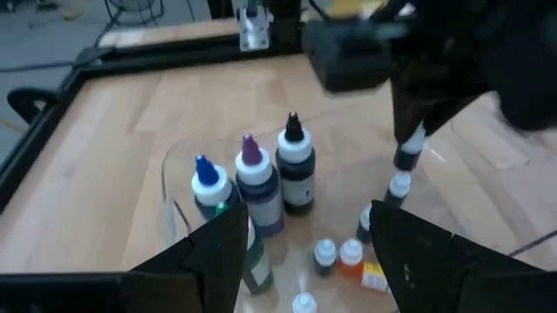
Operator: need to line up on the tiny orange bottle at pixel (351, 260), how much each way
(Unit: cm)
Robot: 4.7 right, 10.0 down
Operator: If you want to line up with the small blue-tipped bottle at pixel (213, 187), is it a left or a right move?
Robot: left
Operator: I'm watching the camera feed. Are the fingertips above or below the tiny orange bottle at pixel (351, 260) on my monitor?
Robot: above
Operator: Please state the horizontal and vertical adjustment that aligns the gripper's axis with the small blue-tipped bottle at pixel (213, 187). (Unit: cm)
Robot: 5.7 left, 3.1 down
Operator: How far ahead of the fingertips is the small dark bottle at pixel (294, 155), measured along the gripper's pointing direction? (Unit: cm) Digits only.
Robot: 11.5
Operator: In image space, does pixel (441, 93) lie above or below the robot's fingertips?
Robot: above
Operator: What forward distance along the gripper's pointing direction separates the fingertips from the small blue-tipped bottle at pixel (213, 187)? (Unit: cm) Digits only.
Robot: 8.2
